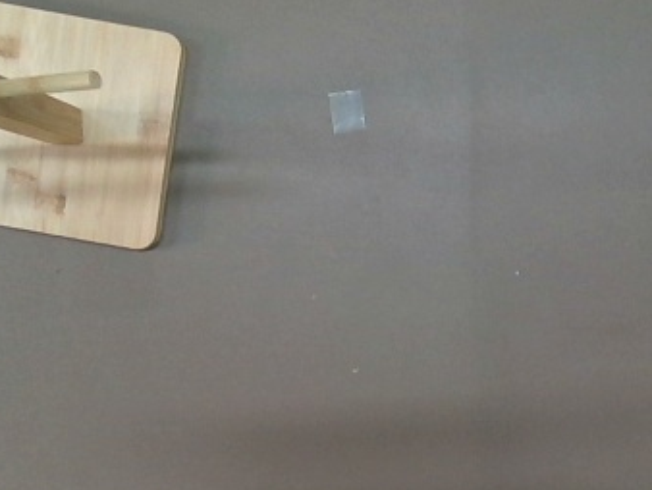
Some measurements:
i need the depth for the surface at <510, 255>
[inches]
Answer: ~21.9 inches
What depth does the camera see the surface at <465, 301> at (inches)?
Answer: ~22.0 inches
Estimate how far the surface at <105, 367> lies from the surface at <128, 182> in the physical scene. [inches]
Answer: ~5.6 inches
